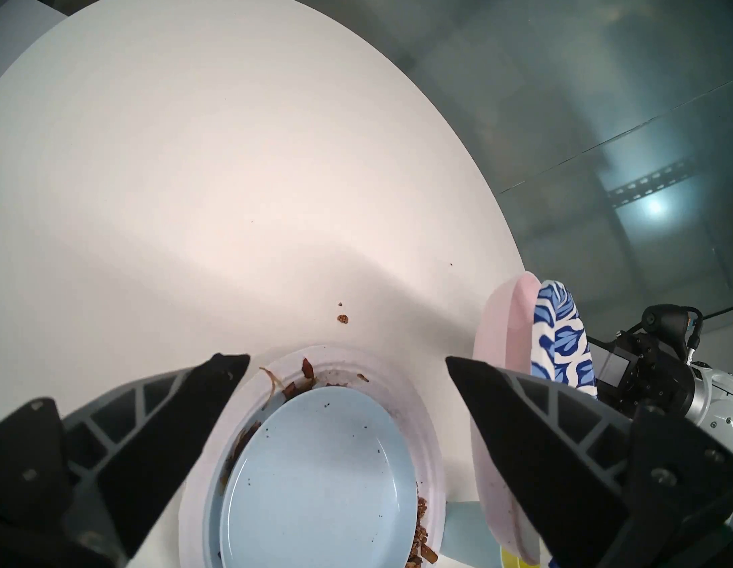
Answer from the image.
* **the spot at pixel (476, 399) camera range (millimetres):** 94
* **the spot at pixel (363, 70) distance to camera (millimetres):** 511
* **3D dist the spot at pixel (476, 399) to the spot at pixel (284, 155) (millimetres):** 310
